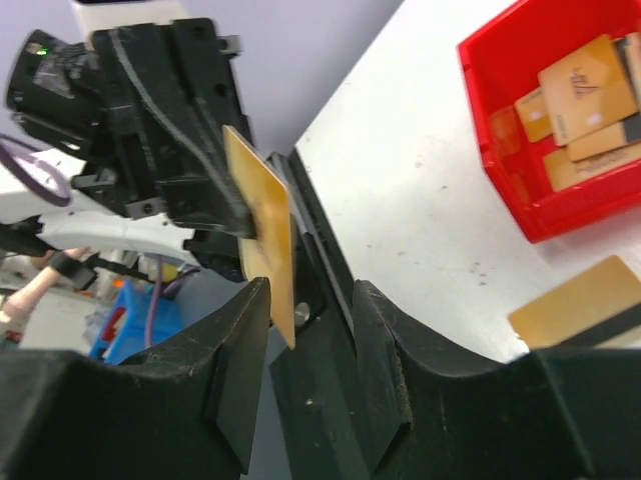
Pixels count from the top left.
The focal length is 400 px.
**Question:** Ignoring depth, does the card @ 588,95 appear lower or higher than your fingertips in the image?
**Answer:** The card @ 588,95 is higher in the image.

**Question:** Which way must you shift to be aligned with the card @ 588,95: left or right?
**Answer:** Aligning the TCP with the card @ 588,95 requires a shift to the right.

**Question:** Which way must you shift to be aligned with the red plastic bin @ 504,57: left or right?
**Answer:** Aligning the TCP with the red plastic bin @ 504,57 requires a shift to the right.

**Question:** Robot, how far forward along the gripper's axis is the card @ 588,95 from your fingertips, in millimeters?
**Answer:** The approach depth from the fingertips to the card @ 588,95 is about 201 mm.

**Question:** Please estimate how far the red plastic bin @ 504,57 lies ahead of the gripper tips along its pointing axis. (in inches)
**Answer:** Moving straight along its axis, the tool tip reaches the level of the red plastic bin @ 504,57 after 10.0 in.

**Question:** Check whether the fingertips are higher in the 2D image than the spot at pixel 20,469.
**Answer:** Yes.

